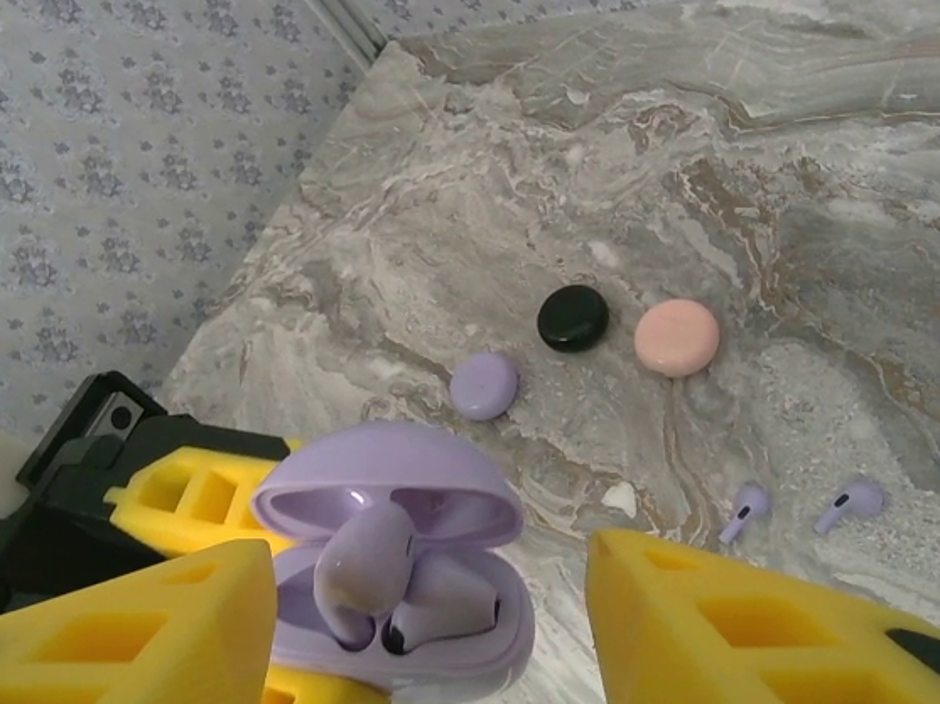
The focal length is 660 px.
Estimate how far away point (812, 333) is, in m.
0.365
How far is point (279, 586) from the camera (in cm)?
11.2
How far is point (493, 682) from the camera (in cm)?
10.8
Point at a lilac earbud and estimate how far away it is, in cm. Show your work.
Location: (751, 500)
Edges: (735, 537), (760, 487)
Size in the image = √((760 - 735)² + (537 - 487)²) = 56 px
Physical size ≈ 2.9 cm
Distance from the camera = focal length · physical size / size in the image = 660 · 2.9 / 56 = 34.2 cm
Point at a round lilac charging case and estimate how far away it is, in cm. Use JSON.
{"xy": [417, 466], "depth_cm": 10.6}
